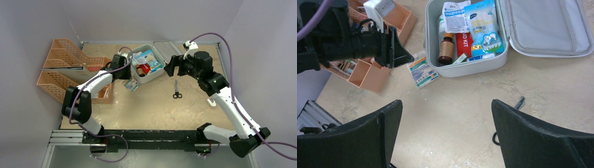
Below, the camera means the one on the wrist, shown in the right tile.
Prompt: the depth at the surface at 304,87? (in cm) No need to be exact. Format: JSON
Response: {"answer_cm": 64}

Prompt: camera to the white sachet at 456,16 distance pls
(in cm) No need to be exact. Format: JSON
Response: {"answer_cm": 48}

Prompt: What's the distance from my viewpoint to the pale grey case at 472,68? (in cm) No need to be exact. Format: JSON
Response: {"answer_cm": 42}

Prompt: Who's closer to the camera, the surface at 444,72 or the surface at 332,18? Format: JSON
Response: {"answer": "surface at 332,18"}

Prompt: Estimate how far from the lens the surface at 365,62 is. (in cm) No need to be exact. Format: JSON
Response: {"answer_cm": 51}

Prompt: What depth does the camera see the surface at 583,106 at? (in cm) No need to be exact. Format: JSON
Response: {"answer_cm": 37}

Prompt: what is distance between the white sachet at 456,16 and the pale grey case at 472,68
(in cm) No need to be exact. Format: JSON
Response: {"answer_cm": 19}

